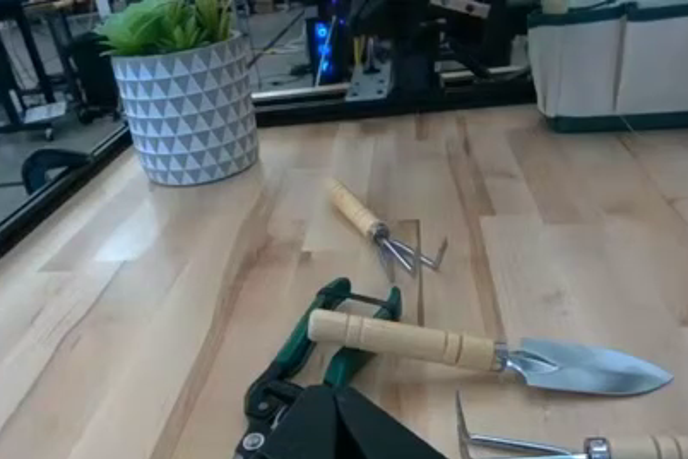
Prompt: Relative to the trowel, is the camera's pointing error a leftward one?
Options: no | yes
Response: yes

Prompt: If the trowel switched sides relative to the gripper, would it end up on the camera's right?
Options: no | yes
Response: no

